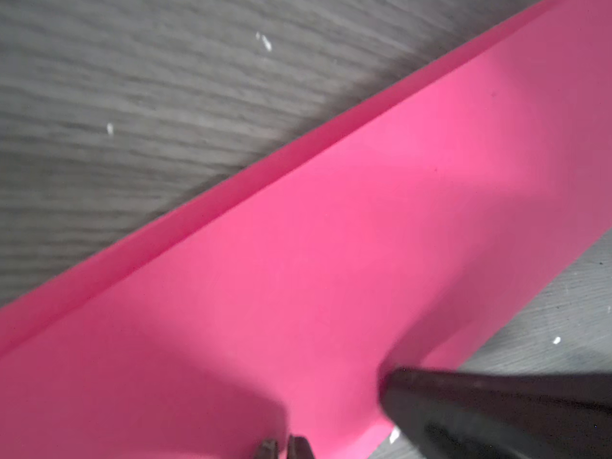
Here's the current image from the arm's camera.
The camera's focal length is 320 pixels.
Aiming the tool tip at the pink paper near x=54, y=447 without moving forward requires 5 cm to the left and 3 cm up.
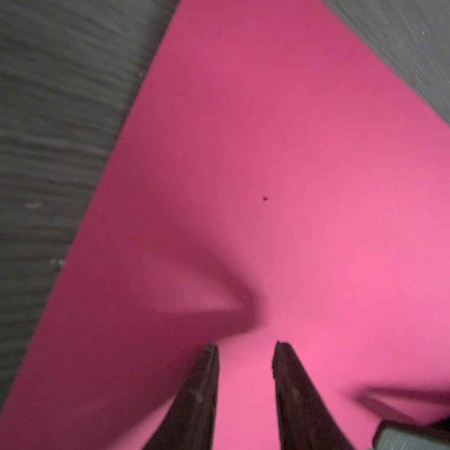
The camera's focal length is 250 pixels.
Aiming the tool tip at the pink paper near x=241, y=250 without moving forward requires 0 cm to the right and 4 cm up.
